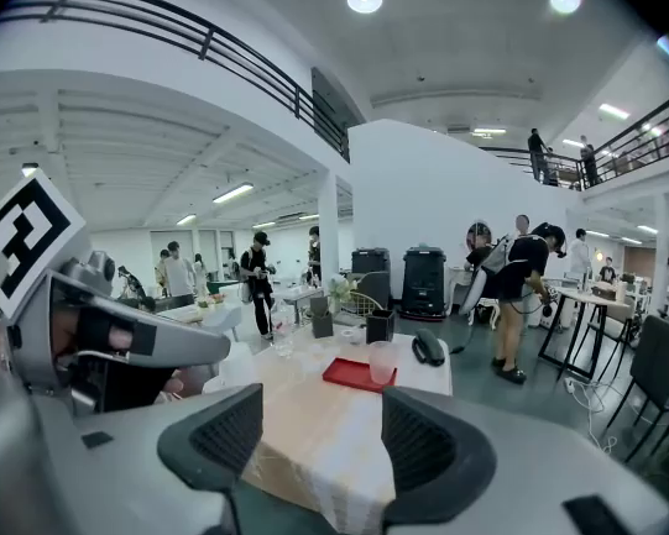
Query: If I'm looking through this camera, how far away is the spot at (442, 187)? A rough figure will do.
Result: The picture puts the spot at (442, 187) at a depth of 3.0m.
Query: Give me the depth of the spot at (182, 236). A rough figure will do.
Result: From where the picture was taken, the spot at (182, 236) is about 4.4m away.
Query: The spot at (344, 290) and the spot at (386, 210): which one is nearer to the camera?
Result: Comparing the spot at (344, 290) and the spot at (386, 210), the smaller distance from the camera belongs to the spot at (344, 290).
